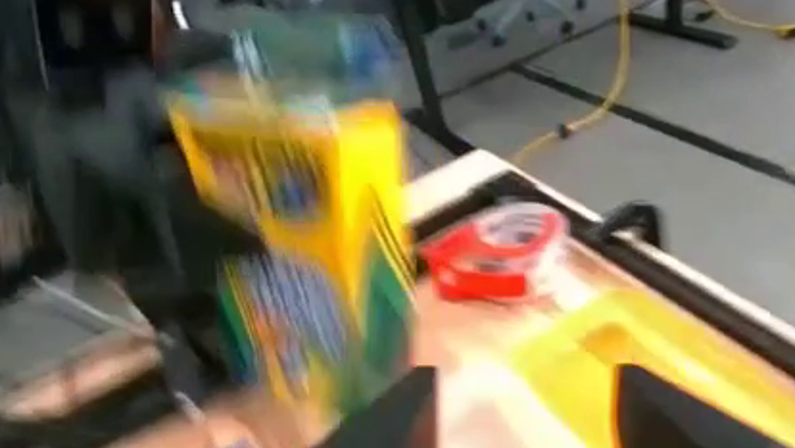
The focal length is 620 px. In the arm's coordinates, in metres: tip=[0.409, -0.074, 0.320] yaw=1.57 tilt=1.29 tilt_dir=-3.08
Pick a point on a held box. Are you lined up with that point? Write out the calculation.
Held box: pixel (312, 247)
Where the gripper would land, going straight down: below the picture
Gap right in the picture ≈ -0.070 m
Gap up in the picture ≈ 0.095 m
Picture right, in the arm's axes = (cos(yaw), sin(yaw)) = (cos(1.57), sin(1.57)) = (0.001, 1.000)
Picture up, in the arm's axes = (-sin(yaw), cos(yaw)) = (-1.000, 0.001)
Move = gap right × picture right + gap up × picture up = -0.070 × (0.001, 1.000) + 0.095 × (-1.000, 0.001) = (-0.095, -0.070) m
New position = tip + move = (0.409, -0.074) + (-0.095, -0.070) = (0.314, -0.144) m
Length of the move = √((-0.095)² + (-0.070)²) = 0.118 m
Lined up (within 0.02 m)? 0.118 ≥ 0.02, so no
